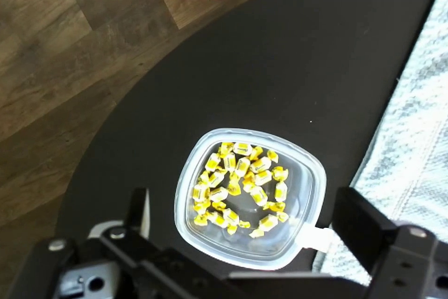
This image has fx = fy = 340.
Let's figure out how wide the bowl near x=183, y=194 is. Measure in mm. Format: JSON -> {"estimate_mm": 180}
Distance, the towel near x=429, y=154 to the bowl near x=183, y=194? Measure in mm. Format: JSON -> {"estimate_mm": 304}
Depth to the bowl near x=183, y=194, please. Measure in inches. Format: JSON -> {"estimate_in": 17.2}
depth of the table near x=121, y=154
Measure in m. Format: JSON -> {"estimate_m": 0.501}
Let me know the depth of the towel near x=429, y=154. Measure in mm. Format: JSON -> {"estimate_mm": 417}
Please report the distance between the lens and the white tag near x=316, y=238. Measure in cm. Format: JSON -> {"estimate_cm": 46.9}
